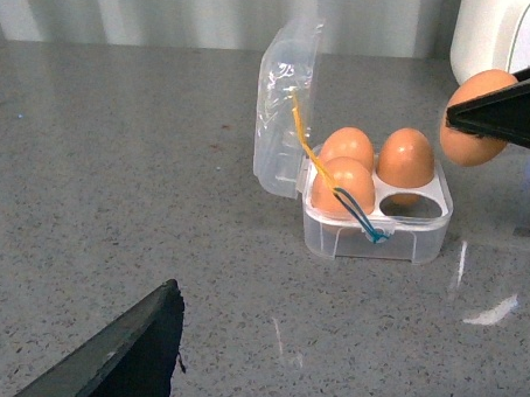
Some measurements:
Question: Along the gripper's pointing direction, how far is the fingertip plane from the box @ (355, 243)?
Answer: 16.8 centimetres

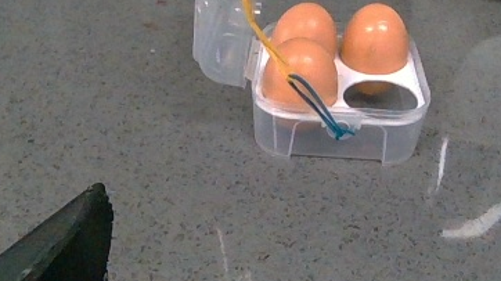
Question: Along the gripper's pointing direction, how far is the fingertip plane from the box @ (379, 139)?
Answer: 16.8 centimetres

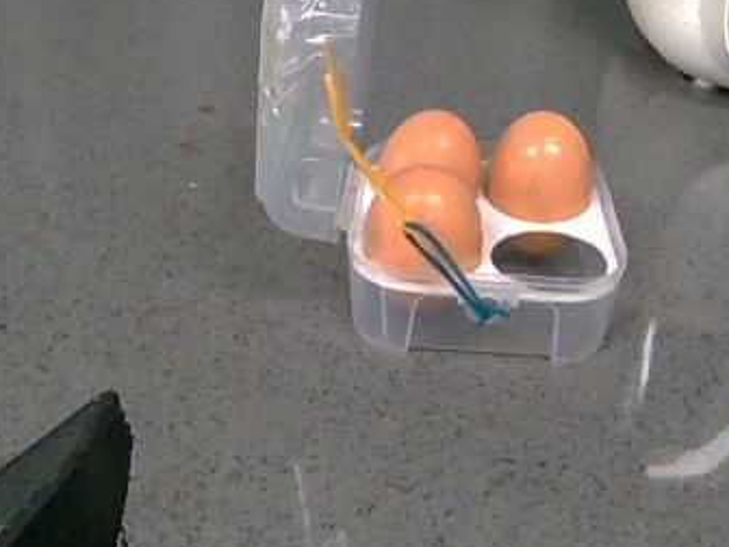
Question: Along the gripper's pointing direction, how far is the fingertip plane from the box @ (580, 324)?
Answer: 17.0 centimetres

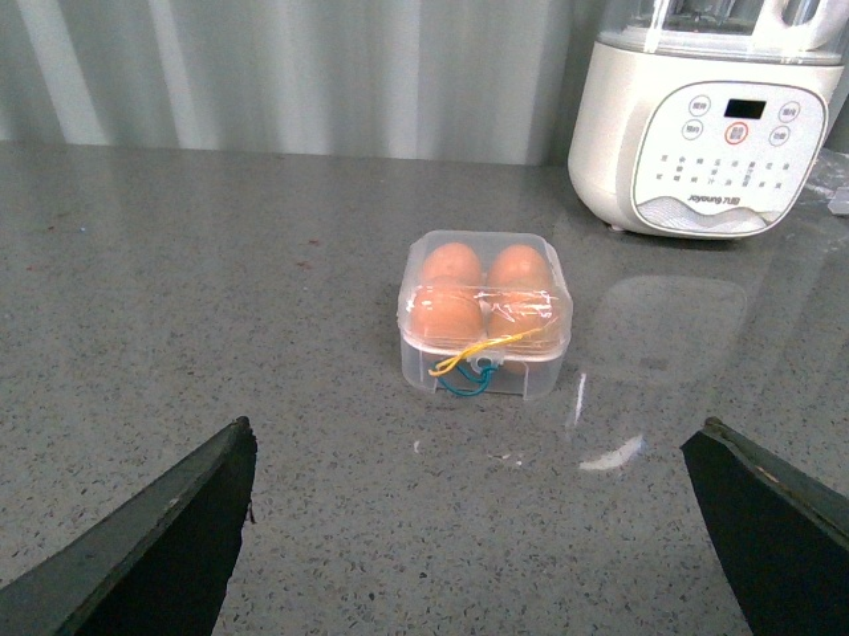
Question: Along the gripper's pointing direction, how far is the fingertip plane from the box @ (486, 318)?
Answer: 17.7 centimetres

